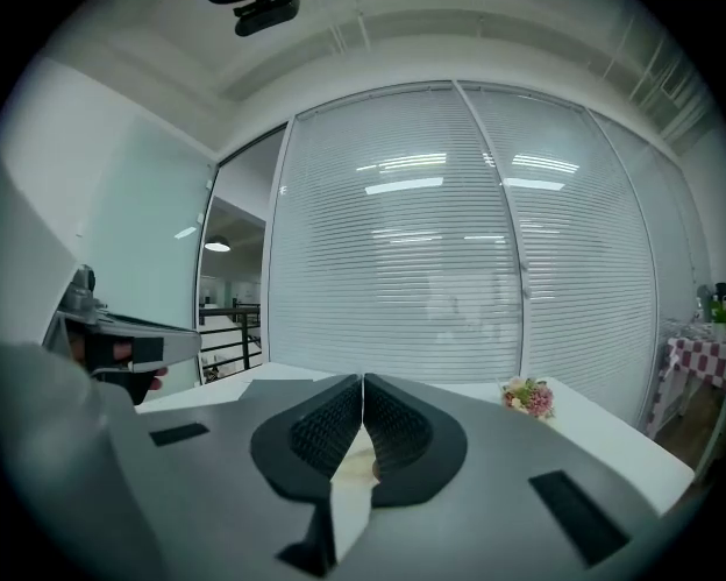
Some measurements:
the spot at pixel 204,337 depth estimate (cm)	139.5
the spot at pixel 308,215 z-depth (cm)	78.1
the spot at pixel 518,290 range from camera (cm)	50.9
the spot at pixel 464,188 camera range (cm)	58.3
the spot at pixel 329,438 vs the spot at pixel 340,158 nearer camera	spot at pixel 329,438
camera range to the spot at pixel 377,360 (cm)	64.4
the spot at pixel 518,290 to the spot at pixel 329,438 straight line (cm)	73.0
